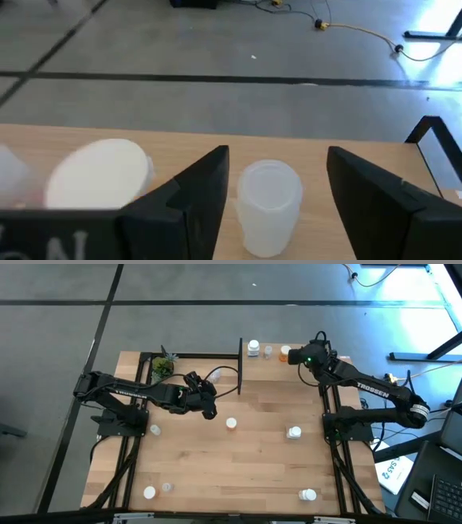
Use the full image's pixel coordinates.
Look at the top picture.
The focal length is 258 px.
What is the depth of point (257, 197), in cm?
11.9
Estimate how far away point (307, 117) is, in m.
1.575
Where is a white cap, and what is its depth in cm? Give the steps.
Position in the image: (100, 175)
Edges: (51, 173), (152, 173)
Size in pixels = 152 - 51 = 101 px
Physical size ≈ 4.6 cm
Depth = focal length × physical size / size in pixels = 258 × 4.6 / 101 = 11.8 cm
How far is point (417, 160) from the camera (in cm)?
19.8
